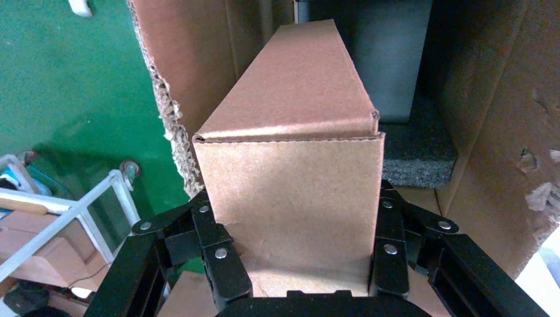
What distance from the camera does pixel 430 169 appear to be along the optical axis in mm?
342

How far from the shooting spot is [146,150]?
1.185m

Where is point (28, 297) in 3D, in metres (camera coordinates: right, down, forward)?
(-1.019, 0.549, 1.154)

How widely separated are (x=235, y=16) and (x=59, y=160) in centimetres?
144.6

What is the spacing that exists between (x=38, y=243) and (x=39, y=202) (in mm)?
182

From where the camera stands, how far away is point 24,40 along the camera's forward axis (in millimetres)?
989

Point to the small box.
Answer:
(290, 184)

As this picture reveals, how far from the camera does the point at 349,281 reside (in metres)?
0.110

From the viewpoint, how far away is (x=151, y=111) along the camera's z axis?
105.9cm

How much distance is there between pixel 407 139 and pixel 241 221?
0.327 metres

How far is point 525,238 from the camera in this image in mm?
230

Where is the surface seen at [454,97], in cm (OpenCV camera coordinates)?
(22.6, -8.4, 37.1)

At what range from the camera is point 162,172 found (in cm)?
124.6

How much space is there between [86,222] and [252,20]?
104.9 centimetres

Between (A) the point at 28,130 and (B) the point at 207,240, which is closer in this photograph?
(B) the point at 207,240

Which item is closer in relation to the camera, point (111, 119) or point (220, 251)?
point (220, 251)

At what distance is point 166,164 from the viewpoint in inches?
47.67
